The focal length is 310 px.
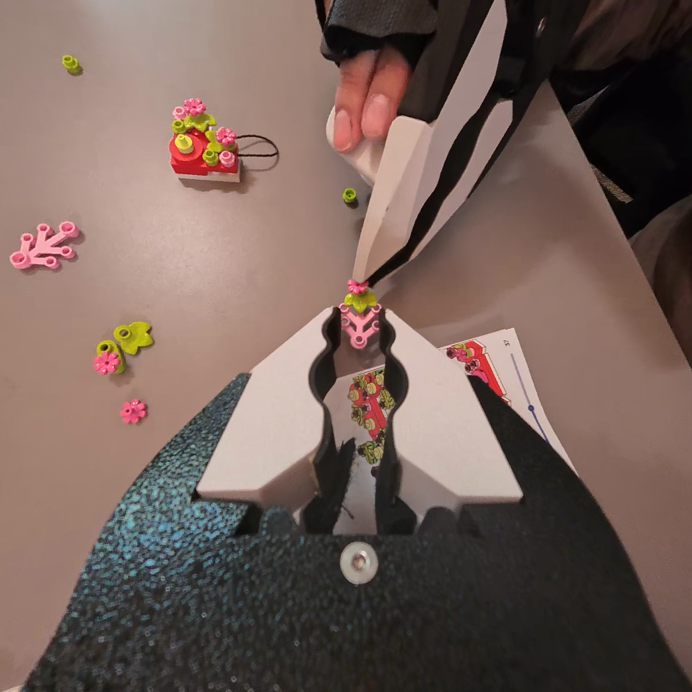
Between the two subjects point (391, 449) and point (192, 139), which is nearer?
point (391, 449)

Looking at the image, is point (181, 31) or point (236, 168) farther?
point (181, 31)

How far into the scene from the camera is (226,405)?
0.278ft

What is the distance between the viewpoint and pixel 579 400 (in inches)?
6.65

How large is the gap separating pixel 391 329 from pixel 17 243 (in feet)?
0.60

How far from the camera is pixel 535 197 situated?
0.647 feet

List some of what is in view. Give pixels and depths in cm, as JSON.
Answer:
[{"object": "lone magenta flower", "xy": [133, 411], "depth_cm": 14.1}, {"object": "loose pink branch", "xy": [44, 245], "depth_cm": 15.3}, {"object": "small magenta flower", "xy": [356, 286], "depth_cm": 15.0}, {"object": "grey-brown desk", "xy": [232, 253], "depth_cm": 16.7}]

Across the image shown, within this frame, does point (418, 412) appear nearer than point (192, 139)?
Yes

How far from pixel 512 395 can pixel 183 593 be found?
0.16m

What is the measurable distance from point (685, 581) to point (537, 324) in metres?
0.15

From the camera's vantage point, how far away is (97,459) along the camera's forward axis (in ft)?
0.46

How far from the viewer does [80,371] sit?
0.478 ft

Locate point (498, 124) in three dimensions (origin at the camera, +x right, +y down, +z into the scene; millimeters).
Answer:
(69, -99, 137)

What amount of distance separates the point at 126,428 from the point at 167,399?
20 millimetres

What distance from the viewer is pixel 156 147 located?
0.17m

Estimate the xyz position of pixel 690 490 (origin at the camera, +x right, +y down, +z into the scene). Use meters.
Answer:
(0.187, 0.078, 0.163)

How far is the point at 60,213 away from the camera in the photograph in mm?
161

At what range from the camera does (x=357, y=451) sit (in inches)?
5.87
